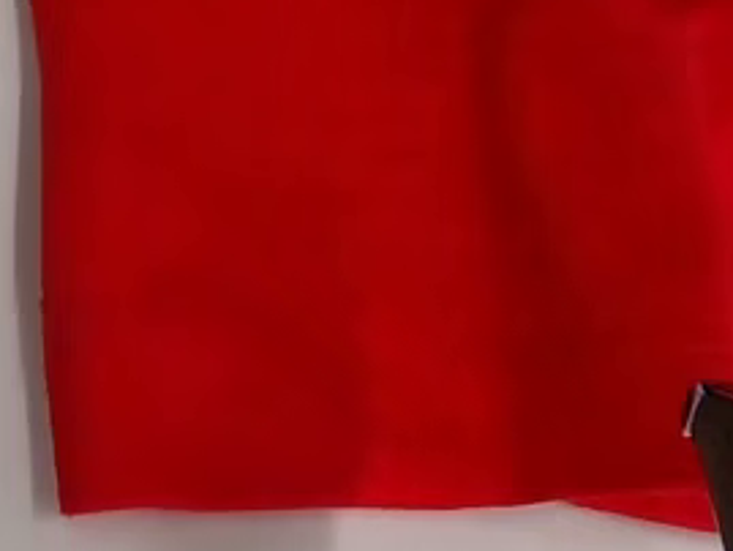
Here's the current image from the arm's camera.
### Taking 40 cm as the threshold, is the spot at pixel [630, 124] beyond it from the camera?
no

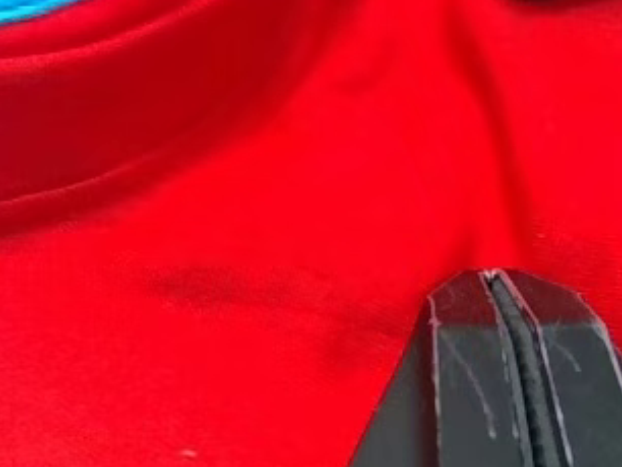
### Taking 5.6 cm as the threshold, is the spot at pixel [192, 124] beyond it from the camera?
yes

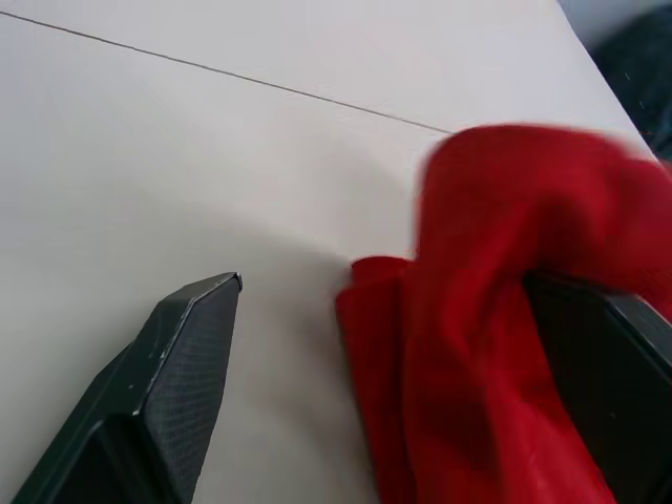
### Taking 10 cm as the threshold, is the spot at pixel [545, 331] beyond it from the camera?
no

